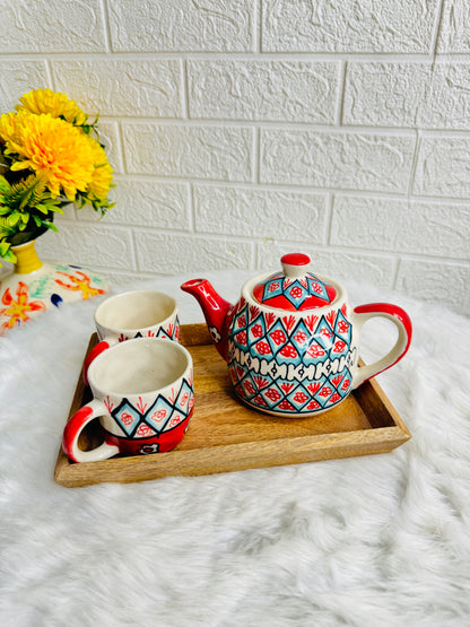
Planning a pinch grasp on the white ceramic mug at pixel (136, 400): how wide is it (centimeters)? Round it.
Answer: 9 cm
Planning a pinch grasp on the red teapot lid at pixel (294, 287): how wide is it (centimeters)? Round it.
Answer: 7 cm
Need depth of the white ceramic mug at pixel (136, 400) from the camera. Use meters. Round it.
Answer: 0.54 m
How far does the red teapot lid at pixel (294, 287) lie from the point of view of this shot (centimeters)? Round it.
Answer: 58 cm
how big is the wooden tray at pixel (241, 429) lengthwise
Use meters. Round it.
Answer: 0.28 m
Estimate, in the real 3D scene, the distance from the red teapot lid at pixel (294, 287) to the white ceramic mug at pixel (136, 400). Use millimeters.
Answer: 158 mm
